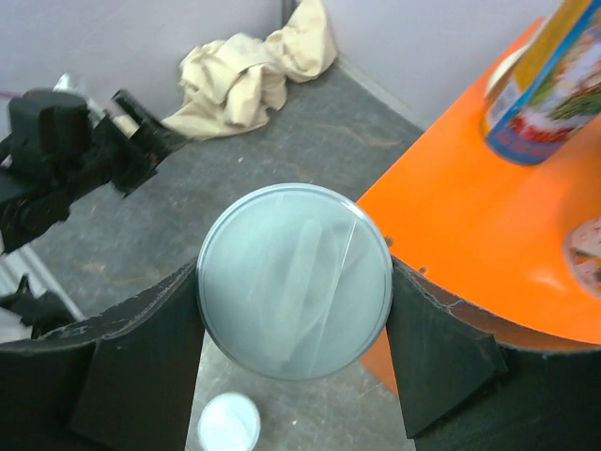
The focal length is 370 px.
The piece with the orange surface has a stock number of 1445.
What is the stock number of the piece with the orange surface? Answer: Stock number 1445
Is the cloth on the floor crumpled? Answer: Yes, the cloth is crumpled.
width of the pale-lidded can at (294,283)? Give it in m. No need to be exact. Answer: 0.07 metres
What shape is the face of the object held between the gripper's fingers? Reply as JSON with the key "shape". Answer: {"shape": "circle"}
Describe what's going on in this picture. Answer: A black gripper is holding an object with a round, pale face above a grey floor. To the right is a bright orange surface with a colorful can on it, and a crumpled cream cloth lies on the floor near the wall. Part of some black equipment can be seen on the left.
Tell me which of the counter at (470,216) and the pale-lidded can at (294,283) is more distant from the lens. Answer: the counter
